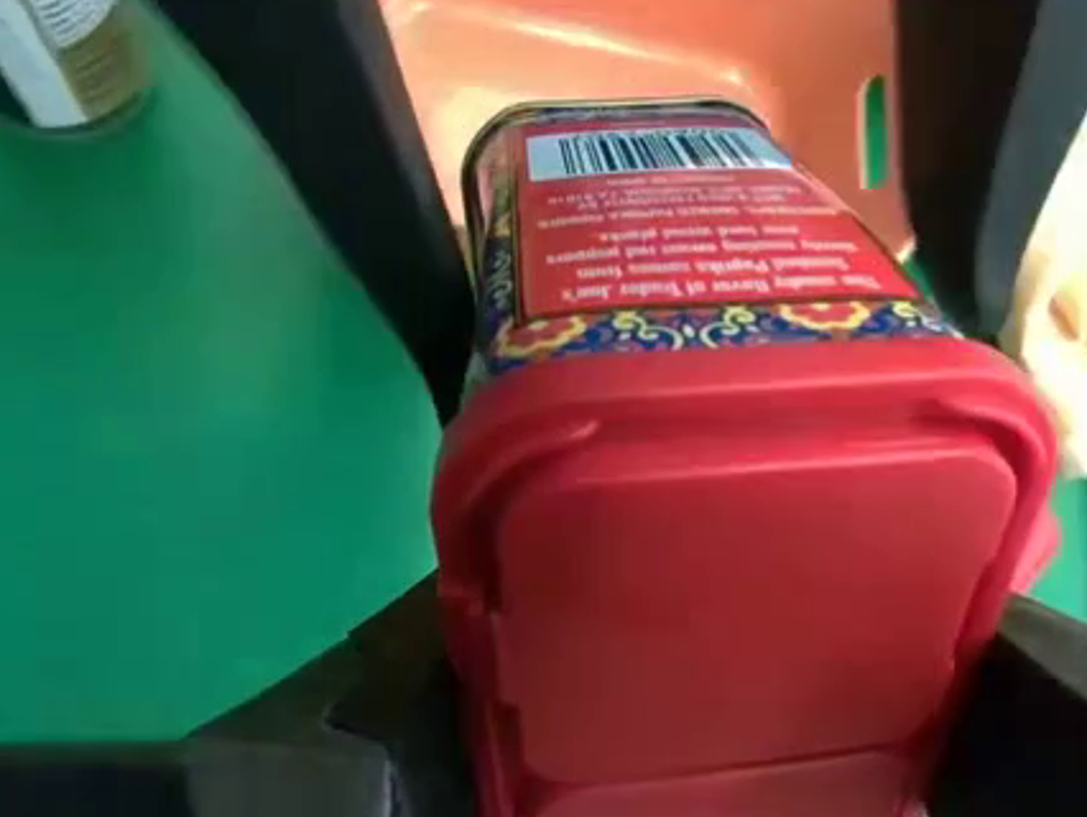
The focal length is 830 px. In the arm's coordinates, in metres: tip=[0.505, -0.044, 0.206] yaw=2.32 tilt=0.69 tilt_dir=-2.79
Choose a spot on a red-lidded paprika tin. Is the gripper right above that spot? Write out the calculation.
Red-lidded paprika tin: at (682, 348)
Where the gripper would land: (700, 568)
Offset right in the picture ≈ -0.024 m
Offset up in the picture ≈ 0.010 m
Picture right, in the arm's axes = (cos(yaw), sin(yaw)) = (cos(2.32), sin(2.32)) = (-0.681, 0.732)
Picture up, in the arm's axes = (-sin(yaw), cos(yaw)) = (-0.732, -0.681)
Move = offset right × picture right + offset up × picture up = -0.024 × (-0.681, 0.732) + 0.010 × (-0.732, -0.681) = (0.009, -0.024) m
Target = tip + move = (0.505, -0.044) + (0.009, -0.024) = (0.514, -0.068) m
Distance to move = √(0.009² + (-0.024)²) = 0.026 m
Lined up (within 0.02 m)? 0.026 ≥ 0.02, so no
